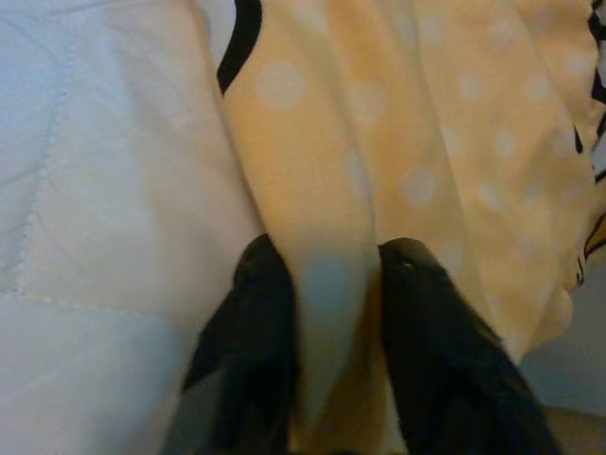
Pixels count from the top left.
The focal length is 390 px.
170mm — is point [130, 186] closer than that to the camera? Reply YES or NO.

YES

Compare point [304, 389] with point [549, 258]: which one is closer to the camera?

point [304, 389]

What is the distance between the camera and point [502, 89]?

149mm

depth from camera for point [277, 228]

81mm

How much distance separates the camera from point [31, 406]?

80mm

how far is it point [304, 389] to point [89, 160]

75mm

